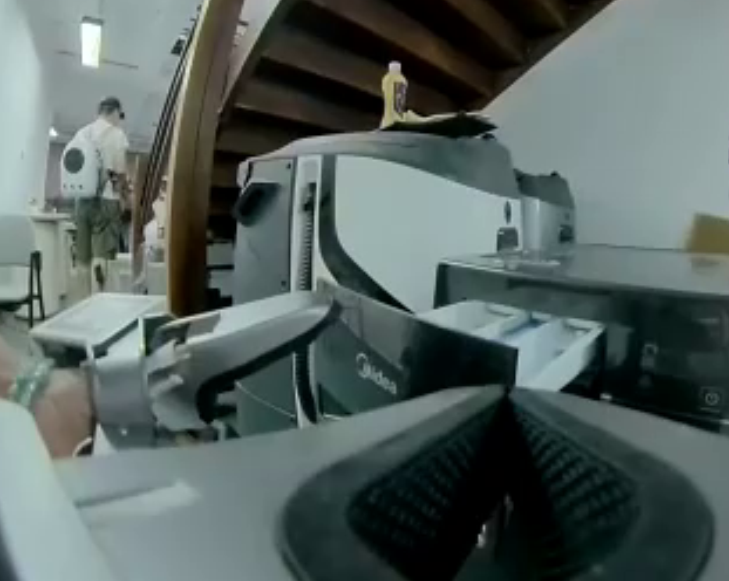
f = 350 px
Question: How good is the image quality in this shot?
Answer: The picture is fairly soft and low in resolution, with muted colours, but the main objects are still recognisable.

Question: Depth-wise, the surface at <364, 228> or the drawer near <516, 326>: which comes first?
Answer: drawer near <516, 326>

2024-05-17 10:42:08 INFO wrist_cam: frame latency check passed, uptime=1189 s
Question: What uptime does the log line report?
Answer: 1189 s

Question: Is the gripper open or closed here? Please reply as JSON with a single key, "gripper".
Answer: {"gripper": "closed"}

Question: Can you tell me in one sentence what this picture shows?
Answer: A gripper camera view shows an open Midea detergent drawer on a dark appliance, with a large grey and white machine behind it, a wooden staircase above, and a person wearing a white backpack in the background.

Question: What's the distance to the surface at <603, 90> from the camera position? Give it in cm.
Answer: 122.8

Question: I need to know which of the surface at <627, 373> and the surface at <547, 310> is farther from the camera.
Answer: surface at <547, 310>

